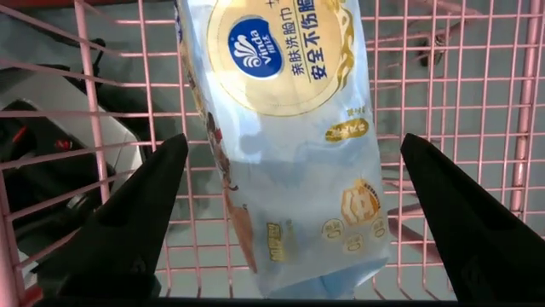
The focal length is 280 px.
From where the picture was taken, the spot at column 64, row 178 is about 678 millimeters away.
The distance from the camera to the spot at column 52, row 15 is 800 millimeters.
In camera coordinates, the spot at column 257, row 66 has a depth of 128 millimeters.
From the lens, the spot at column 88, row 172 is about 682 millimeters away.
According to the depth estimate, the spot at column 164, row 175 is 109 millimeters from the camera.
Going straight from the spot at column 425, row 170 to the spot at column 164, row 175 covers 106 millimeters.
